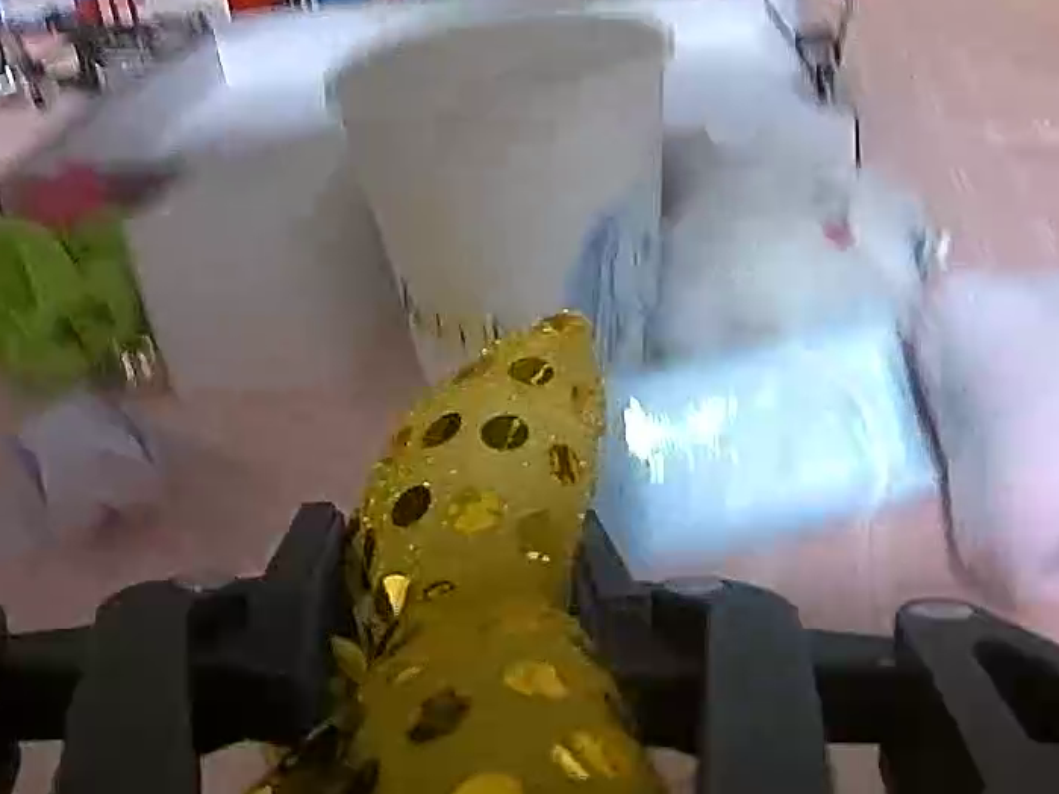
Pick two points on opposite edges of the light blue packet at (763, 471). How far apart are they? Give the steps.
True size ≈ 3.9 cm
Edges: (735, 350), (779, 539)
Apparent size = sqrt((779 - 735)^2 + (539 - 350)^2) = 194 px
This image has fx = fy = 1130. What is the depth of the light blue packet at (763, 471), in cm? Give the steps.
Distance from the camera = focal length * true size / apparent size = 1130 * 3.9 / 194 = 22.7 cm
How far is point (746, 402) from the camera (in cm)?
21.5
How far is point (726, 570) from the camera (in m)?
0.213
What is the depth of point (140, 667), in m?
0.078
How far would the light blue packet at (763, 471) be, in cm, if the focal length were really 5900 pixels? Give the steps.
Distance from the camera = focal length * true size / apparent size = 5900 * 3.9 / 194 = 118.6 cm
